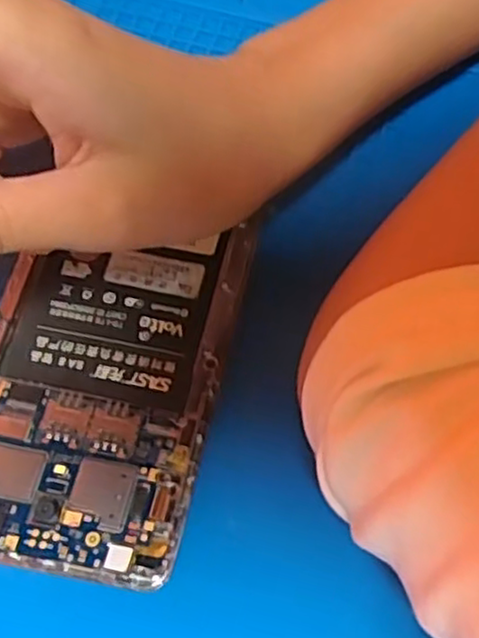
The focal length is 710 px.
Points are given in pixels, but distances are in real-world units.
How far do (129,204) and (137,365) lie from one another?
0.055m

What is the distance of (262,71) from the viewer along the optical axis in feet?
0.688

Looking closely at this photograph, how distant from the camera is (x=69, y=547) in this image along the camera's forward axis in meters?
0.191

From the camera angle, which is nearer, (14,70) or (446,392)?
(446,392)

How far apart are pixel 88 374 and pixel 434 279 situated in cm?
10.7

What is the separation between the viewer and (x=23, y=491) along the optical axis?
0.648 ft

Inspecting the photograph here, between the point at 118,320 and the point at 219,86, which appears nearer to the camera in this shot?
the point at 219,86

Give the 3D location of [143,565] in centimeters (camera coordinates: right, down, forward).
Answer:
(-2.4, 6.5, 18.9)

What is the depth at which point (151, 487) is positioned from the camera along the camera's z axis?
0.196 m

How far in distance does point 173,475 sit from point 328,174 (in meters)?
0.118

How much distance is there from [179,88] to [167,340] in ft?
0.243

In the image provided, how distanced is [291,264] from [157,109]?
73 mm

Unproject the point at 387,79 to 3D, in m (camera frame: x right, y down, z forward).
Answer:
(0.047, -0.075, 0.221)

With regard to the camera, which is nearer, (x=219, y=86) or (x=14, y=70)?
(x=14, y=70)

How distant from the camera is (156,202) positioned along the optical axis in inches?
7.18

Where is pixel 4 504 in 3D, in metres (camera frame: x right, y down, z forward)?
(-0.062, 0.050, 0.196)

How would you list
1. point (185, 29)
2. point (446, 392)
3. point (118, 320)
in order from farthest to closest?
point (185, 29)
point (118, 320)
point (446, 392)

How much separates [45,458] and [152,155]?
88 millimetres

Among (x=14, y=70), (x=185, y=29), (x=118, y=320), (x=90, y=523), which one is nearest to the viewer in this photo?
(x=14, y=70)

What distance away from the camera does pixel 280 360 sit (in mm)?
214

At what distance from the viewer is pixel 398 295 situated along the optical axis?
159 millimetres

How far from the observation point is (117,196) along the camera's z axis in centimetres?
17.8

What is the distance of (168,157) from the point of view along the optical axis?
0.181m
